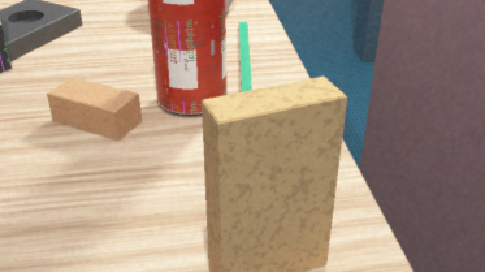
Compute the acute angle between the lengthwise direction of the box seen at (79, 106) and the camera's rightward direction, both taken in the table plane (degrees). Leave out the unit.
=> 26
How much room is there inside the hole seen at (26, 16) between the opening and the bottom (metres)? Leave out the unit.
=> 0.008
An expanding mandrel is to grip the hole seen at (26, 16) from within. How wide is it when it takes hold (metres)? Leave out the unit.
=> 0.033
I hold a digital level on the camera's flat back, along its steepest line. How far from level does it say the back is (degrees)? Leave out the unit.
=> 58
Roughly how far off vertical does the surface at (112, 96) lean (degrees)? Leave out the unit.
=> 90
